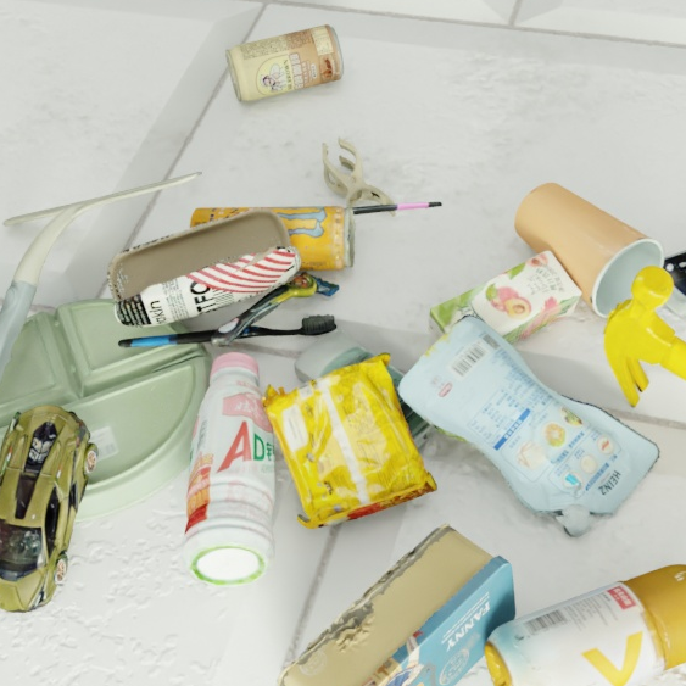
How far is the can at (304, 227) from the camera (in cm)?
101.9
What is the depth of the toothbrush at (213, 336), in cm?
95.9
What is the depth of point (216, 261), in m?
0.916
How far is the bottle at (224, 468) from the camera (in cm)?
87.2
